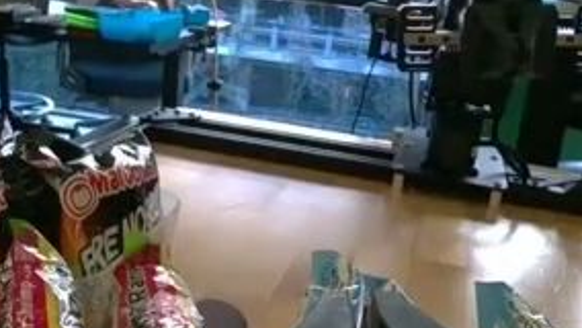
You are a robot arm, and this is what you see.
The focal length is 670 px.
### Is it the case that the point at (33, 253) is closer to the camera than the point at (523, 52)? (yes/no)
Yes

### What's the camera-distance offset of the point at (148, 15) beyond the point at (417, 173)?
Roughly 1471 millimeters farther from the camera.

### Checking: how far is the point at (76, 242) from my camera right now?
Estimated at 332 millimeters.

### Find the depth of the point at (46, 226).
About 326 millimeters from the camera.

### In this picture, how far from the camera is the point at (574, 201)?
719 millimeters from the camera.

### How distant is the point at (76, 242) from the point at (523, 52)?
About 374 millimeters apart.

